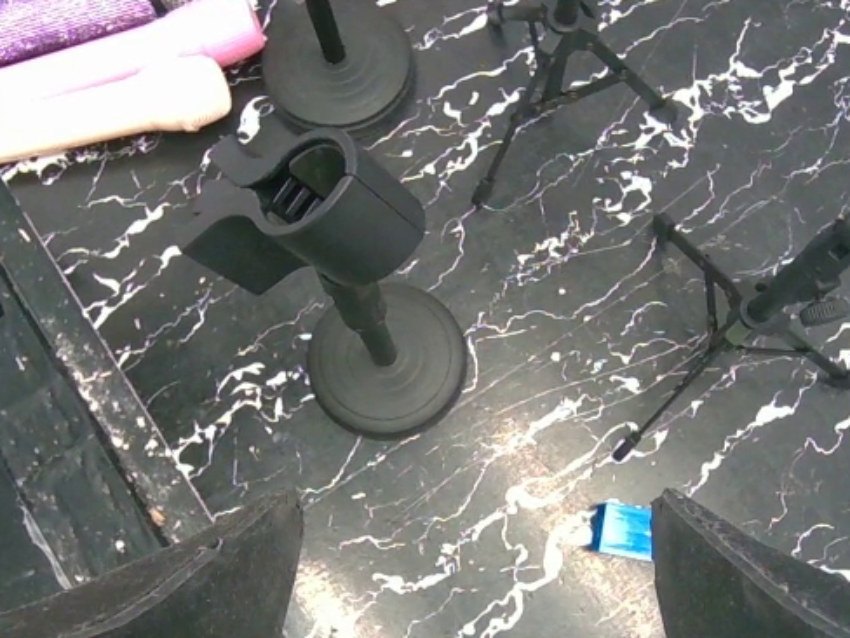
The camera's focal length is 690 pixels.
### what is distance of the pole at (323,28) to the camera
In this image, the depth of the pole at (323,28) is roughly 464 mm.

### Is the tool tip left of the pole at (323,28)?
no

